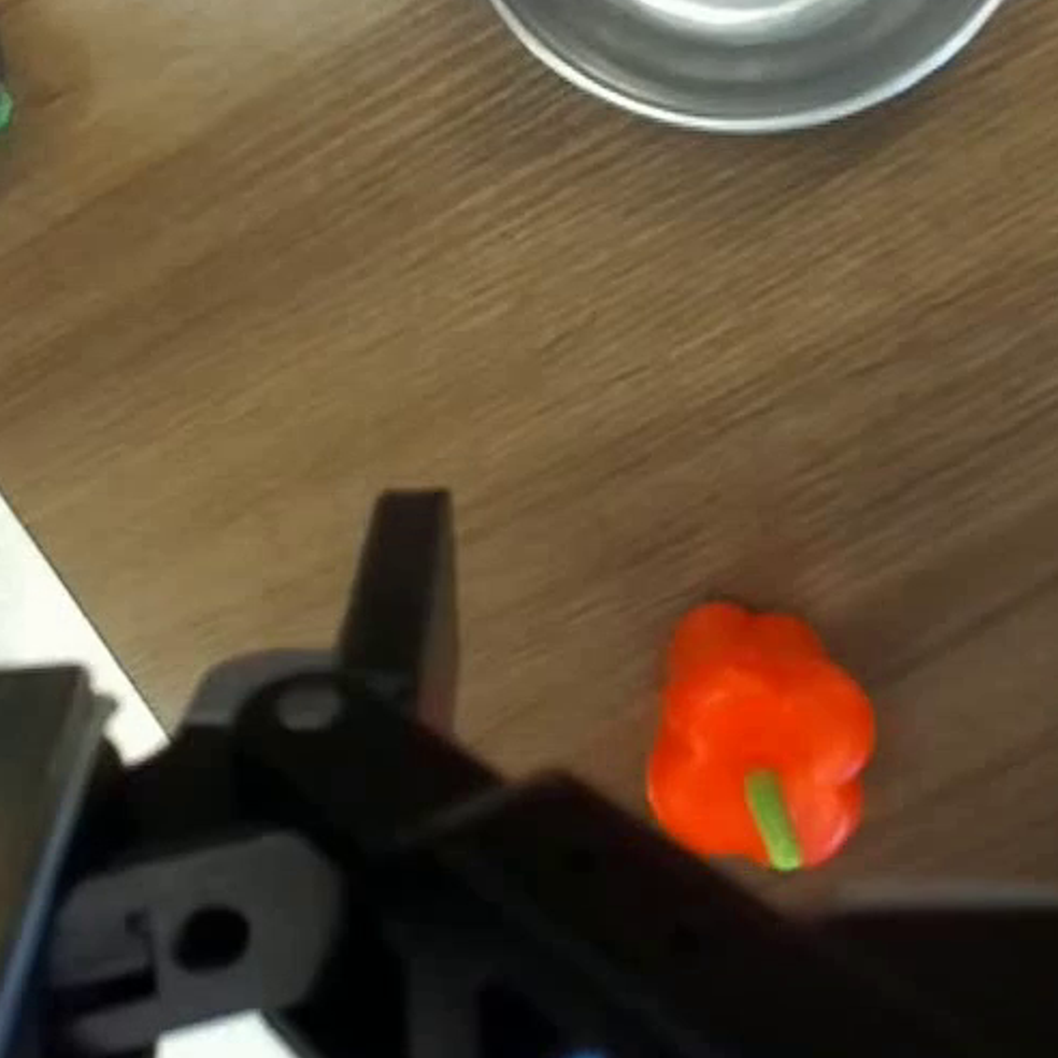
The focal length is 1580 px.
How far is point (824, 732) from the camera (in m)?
0.337
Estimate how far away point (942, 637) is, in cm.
37.9
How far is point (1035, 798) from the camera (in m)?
0.388
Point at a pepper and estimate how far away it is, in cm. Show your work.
Position in the image: (764, 745)
Edges: (743, 854), (785, 615)
Apparent span = √((785 − 743)² + (854 − 615)²) = 243 px
Real span ≈ 5.3 cm
Depth = focal length × real span ÷ apparent span = 1580 × 5.3 ÷ 243 = 34.5 cm
